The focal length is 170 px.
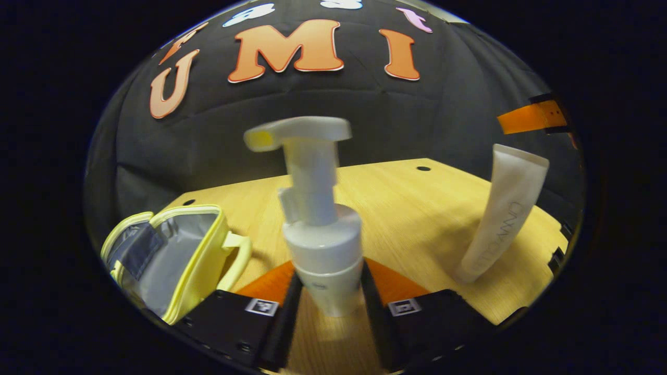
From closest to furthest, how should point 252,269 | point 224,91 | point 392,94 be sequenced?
point 252,269 → point 224,91 → point 392,94

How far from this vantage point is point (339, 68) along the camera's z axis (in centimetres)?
39.7

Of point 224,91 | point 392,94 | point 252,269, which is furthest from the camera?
point 392,94

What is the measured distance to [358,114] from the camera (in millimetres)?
536

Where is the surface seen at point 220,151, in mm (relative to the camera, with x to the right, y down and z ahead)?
(-418, -170, 494)

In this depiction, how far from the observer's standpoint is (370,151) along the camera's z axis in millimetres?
618

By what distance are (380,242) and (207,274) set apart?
0.847ft

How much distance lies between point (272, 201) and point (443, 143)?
0.693 meters

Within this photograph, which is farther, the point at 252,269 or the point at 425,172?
the point at 425,172

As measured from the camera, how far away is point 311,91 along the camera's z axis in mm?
439

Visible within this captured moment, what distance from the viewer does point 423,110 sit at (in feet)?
1.642

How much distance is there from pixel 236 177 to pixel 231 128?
21.3 centimetres

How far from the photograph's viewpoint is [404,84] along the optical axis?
44.3 cm

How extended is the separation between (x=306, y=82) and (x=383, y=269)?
1.856 feet

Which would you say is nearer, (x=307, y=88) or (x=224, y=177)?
(x=307, y=88)

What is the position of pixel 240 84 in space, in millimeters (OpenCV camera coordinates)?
(-302, -394, 363)

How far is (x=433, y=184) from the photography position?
408 millimetres

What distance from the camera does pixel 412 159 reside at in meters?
0.633

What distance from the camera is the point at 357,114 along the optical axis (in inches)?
21.06

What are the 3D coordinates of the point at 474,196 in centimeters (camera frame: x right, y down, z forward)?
(35.6, 1.3, 31.3)

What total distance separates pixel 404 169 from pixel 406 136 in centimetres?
15.9

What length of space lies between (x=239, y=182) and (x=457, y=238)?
2.303 ft
